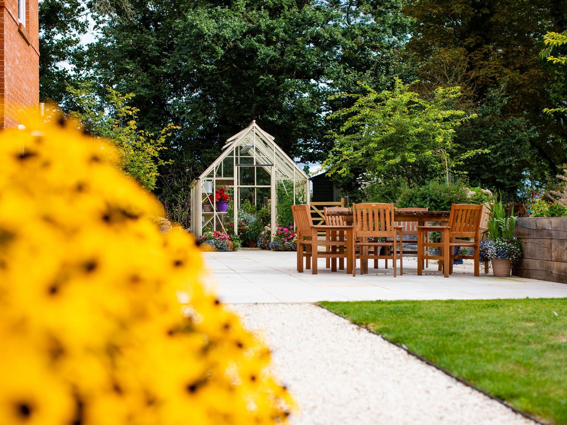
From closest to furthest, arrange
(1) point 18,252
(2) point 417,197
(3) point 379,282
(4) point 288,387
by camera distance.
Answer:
1. (1) point 18,252
2. (4) point 288,387
3. (3) point 379,282
4. (2) point 417,197

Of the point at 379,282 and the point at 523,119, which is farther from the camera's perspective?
the point at 523,119

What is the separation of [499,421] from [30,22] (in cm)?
1186

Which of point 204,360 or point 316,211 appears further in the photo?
point 316,211

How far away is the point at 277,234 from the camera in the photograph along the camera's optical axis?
16517mm

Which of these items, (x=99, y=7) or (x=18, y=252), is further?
(x=99, y=7)

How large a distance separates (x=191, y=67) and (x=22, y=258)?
2064cm

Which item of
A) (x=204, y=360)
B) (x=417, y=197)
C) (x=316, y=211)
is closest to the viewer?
(x=204, y=360)

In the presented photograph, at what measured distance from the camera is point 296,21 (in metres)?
21.0

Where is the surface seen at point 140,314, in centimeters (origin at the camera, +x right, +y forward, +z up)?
(-29, 116, -21)

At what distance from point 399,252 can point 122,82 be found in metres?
14.1

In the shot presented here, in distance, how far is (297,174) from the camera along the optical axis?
17.5 m

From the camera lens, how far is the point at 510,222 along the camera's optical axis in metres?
8.66

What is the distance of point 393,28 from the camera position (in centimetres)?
2242

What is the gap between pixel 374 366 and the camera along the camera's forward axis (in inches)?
137

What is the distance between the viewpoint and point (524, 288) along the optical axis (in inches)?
281

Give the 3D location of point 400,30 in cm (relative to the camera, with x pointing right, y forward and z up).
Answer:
(462, 2257, 718)

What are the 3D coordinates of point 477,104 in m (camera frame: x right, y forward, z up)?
(7.39, 21.73, 4.11)

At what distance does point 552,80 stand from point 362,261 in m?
17.4

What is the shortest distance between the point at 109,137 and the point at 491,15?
16.8 meters

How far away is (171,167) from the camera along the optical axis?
2300cm

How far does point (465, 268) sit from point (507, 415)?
27.9ft

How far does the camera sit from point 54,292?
0.97 metres
